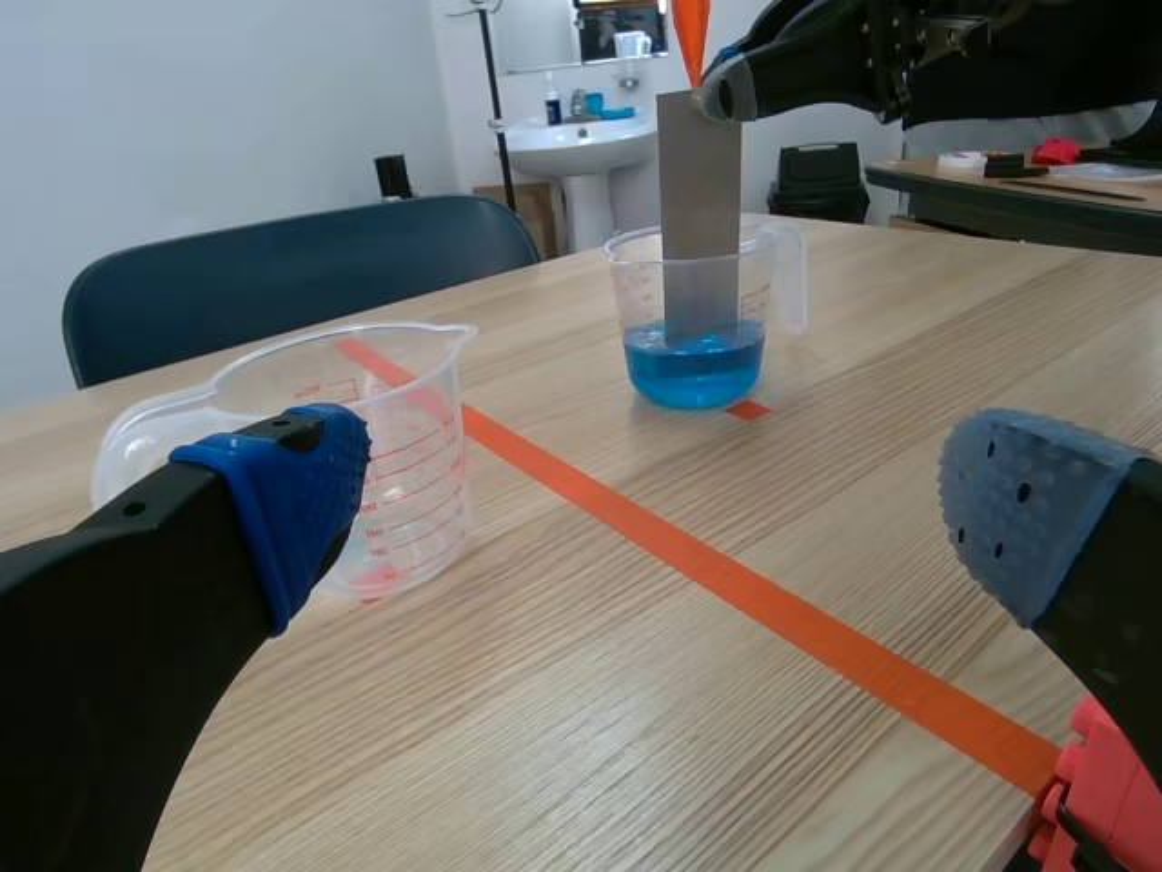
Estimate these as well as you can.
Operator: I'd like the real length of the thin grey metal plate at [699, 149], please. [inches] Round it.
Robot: 4 inches
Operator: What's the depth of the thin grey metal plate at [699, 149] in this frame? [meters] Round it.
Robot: 0.35 meters
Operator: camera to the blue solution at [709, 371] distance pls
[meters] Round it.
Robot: 0.38 meters
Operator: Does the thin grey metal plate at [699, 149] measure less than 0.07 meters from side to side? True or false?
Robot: true
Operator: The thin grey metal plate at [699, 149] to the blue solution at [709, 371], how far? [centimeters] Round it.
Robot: 11 centimeters
